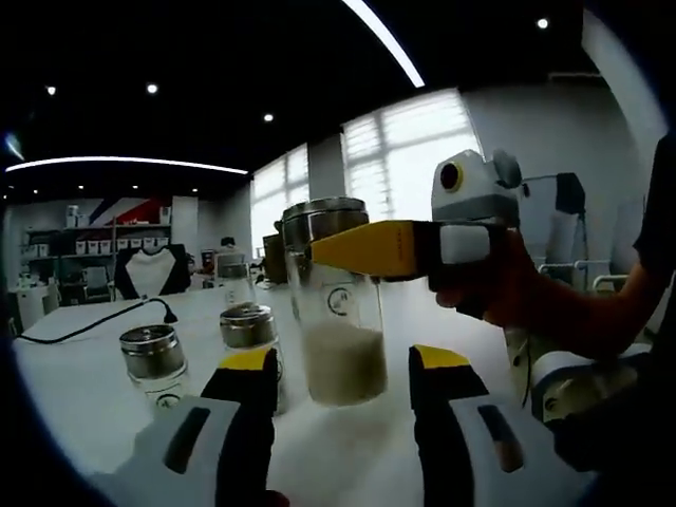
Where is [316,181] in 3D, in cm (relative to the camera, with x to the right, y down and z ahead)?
(-41.4, -101.5, 304.6)

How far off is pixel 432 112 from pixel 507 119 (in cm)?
89.8

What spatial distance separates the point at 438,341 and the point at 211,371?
28.5 cm

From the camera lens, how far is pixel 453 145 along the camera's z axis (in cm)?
199.9

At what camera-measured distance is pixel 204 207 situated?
4.472 metres

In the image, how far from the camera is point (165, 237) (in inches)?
139.42

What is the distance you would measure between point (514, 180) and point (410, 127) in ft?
8.621

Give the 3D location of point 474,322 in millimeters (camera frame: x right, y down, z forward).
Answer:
(199, 108, 288)

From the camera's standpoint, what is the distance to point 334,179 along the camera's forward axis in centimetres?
286.9

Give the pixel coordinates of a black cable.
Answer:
(94, 322)

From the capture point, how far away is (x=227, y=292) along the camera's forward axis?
1.128 ft

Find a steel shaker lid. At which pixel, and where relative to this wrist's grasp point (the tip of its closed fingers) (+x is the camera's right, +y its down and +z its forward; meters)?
(325, 223), offset (-0.007, -0.065, -0.015)

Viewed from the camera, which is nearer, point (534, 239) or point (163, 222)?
point (534, 239)

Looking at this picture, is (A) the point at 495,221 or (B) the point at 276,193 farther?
(B) the point at 276,193

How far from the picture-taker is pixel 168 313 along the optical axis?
365 mm

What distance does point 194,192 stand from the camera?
14.092 ft

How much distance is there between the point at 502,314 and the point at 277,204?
383.8 cm

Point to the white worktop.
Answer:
(85,386)

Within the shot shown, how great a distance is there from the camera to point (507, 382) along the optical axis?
0.420 feet

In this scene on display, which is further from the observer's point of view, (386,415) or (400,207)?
(400,207)
